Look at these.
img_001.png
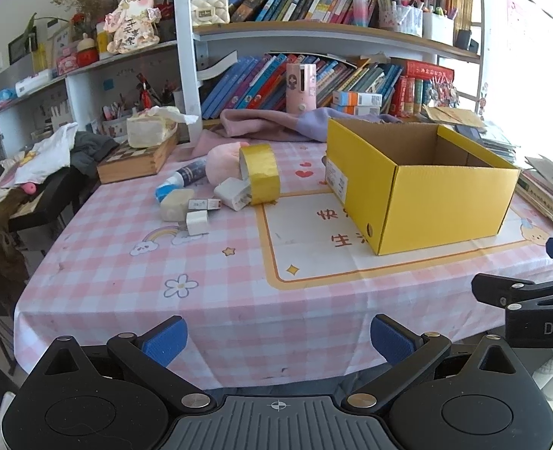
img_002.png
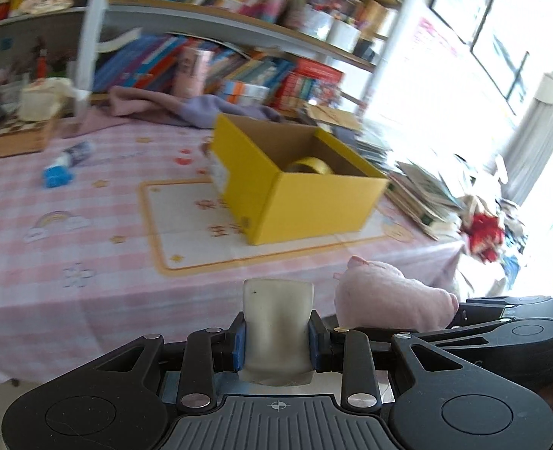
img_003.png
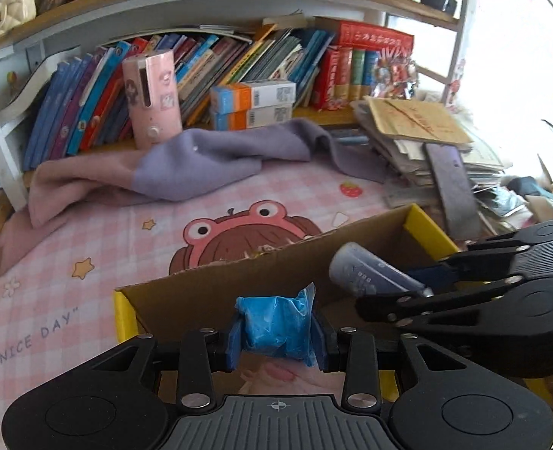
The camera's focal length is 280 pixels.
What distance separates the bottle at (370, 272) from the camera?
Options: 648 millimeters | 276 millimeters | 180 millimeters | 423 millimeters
180 millimeters
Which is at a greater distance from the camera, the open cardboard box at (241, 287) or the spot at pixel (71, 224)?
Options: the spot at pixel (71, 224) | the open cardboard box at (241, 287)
the spot at pixel (71, 224)
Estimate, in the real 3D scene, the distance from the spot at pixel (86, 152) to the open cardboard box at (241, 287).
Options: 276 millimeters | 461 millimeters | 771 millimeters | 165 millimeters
461 millimeters
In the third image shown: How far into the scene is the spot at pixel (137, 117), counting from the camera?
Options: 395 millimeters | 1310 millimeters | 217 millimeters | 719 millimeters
395 millimeters
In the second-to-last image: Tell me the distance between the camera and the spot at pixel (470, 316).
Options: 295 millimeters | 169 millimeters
169 millimeters
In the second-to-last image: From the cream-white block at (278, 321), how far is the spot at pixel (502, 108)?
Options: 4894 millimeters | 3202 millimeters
3202 millimeters
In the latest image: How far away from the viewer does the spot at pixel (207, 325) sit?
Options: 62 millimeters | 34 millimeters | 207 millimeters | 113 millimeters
207 millimeters
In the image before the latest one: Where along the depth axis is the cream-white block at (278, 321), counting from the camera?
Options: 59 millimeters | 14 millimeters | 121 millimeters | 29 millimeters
121 millimeters
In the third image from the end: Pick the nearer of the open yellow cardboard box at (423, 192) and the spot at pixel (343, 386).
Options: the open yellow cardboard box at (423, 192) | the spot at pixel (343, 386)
the open yellow cardboard box at (423, 192)
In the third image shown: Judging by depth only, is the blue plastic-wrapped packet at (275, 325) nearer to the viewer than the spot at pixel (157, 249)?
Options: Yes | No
Yes
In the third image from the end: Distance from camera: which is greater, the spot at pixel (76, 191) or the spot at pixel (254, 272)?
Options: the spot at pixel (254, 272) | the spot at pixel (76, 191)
the spot at pixel (76, 191)
